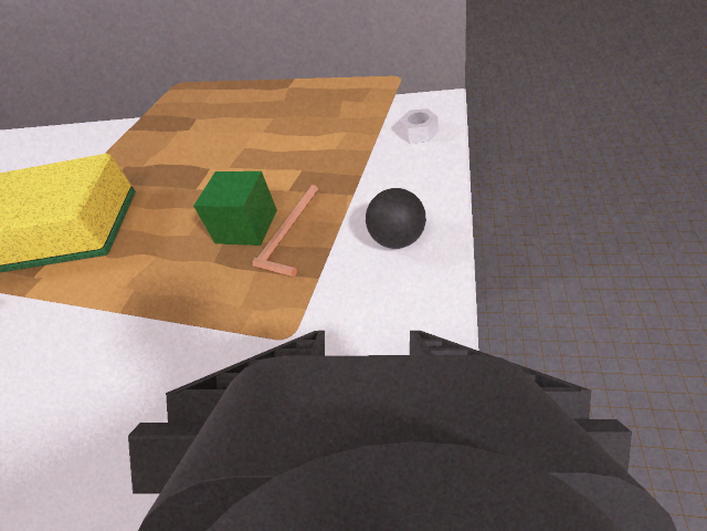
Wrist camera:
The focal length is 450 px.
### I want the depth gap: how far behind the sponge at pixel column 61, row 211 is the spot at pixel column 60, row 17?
44.7 cm

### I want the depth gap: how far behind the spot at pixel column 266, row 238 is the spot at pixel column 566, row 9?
194.7 cm

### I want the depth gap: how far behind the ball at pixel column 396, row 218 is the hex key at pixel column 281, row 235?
4.6 cm

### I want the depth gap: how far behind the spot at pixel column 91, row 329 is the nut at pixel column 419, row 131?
6.2 cm

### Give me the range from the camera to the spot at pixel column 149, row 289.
29.0 cm

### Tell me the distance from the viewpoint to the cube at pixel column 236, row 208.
27.6 cm

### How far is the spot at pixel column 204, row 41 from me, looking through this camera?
74.2 cm

